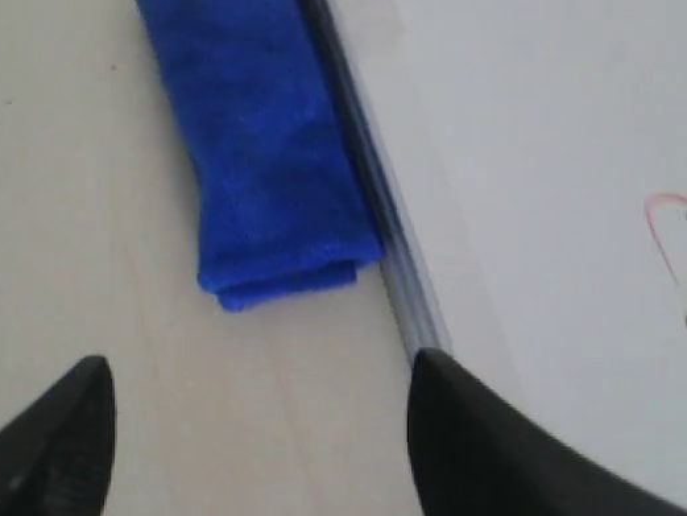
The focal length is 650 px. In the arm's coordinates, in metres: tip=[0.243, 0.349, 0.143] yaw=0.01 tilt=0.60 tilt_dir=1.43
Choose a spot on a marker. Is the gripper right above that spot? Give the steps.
Marker: pixel (667, 232)
Where the gripper would land: (221, 393)
Error right in the image ≈ 0.206 m
Error up in the image ≈ 0.076 m
Image right, in the arm's axes = (cos(yaw), sin(yaw)) = (cos(0.01), sin(0.01)) = (1.000, 0.010)
Image up, in the arm's axes = (-sin(yaw), cos(yaw)) = (-0.010, 1.000)
Move = error right * image right + error up * image up = 0.206 * (1.000, 0.010) + 0.076 * (-0.010, 1.000) = (0.205, 0.078) m
New position = tip + move = (0.243, 0.349) + (0.205, 0.078) = (0.448, 0.427) m
Distance to move = sqrt(0.205^2 + 0.078^2) = 0.219 m
Lined up (within 0.02 m)? 0.219 >= 0.02, so no
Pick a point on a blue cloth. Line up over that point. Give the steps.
Blue cloth: pixel (259, 133)
Where the gripper would land: (221, 393)
Error right in the image ≈ 0.009 m
Error up in the image ≈ 0.094 m
Image right, in the arm's axes = (cos(yaw), sin(yaw)) = (cos(0.01), sin(0.01)) = (1.000, 0.010)
Image up, in the arm's axes = (-sin(yaw), cos(yaw)) = (-0.010, 1.000)
Move = error right * image right + error up * image up = 0.009 * (1.000, 0.010) + 0.094 * (-0.010, 1.000) = (0.008, 0.094) m
New position = tip + move = (0.243, 0.349) + (0.008, 0.094) = (0.251, 0.443) m
Distance to move = sqrt(0.008^2 + 0.094^2) = 0.094 m
Lined up before moving (within 0.02 m)? 0.094 >= 0.02, so no
